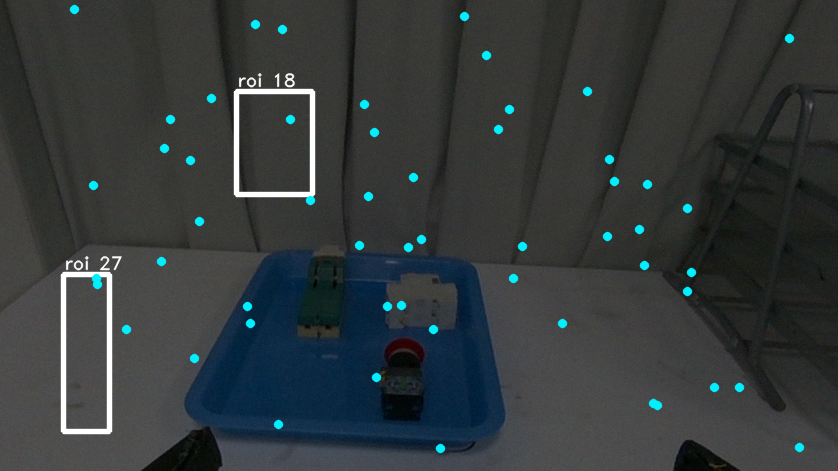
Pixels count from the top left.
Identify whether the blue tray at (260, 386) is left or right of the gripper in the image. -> left
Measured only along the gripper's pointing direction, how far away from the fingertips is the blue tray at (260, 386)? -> 34.0 centimeters
